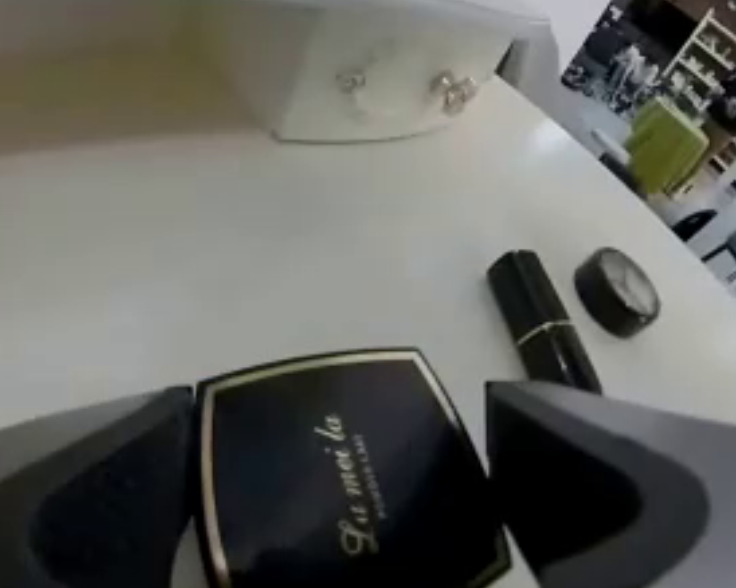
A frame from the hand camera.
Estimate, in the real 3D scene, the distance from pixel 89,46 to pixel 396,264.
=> 194 millimetres.
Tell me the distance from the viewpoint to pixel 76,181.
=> 124 millimetres.
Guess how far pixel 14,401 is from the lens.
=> 87 millimetres.
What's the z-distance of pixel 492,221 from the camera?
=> 213 millimetres.
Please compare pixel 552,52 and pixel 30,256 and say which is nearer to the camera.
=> Pixel 30,256.
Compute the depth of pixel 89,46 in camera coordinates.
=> 157 millimetres.
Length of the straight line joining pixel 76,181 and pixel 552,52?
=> 711 millimetres.
